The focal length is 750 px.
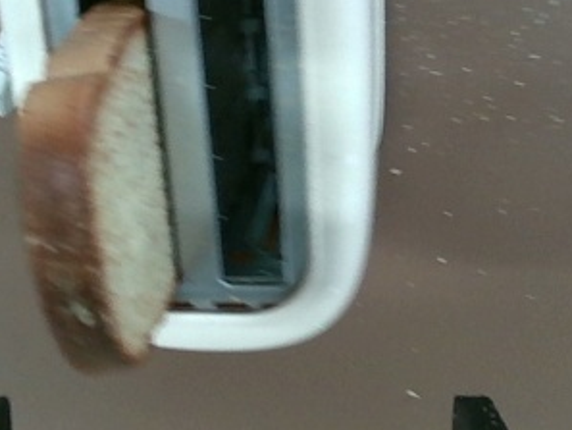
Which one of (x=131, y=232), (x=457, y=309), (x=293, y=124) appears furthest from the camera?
(x=457, y=309)

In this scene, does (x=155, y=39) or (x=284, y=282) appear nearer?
(x=155, y=39)

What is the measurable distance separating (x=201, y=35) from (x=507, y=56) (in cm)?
20.7

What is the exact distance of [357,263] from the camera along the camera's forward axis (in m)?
0.286

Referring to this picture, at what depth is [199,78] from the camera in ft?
0.844

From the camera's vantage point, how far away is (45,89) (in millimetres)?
201

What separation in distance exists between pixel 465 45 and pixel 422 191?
0.090m

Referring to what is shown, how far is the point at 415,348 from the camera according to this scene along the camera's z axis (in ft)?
1.600

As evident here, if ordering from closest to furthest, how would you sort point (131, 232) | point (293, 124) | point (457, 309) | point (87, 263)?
1. point (87, 263)
2. point (131, 232)
3. point (293, 124)
4. point (457, 309)

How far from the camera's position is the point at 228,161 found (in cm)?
27.8

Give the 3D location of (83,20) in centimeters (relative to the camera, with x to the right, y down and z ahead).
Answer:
(-6.6, -6.4, 23.8)

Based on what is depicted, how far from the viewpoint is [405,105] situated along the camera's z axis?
0.416 meters

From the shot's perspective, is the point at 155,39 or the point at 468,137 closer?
the point at 155,39

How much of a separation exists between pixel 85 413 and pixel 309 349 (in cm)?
17.3

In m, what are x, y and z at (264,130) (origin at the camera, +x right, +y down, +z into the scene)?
(-0.008, -0.031, 0.272)

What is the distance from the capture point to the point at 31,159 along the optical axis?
0.634 ft

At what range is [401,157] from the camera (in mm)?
430

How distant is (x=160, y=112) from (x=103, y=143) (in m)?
0.061

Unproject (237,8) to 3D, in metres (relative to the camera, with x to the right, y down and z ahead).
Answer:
(-0.017, -0.072, 0.256)

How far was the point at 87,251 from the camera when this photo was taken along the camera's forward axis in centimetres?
20.2

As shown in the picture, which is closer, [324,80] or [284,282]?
[324,80]

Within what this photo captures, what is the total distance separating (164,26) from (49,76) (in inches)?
2.19
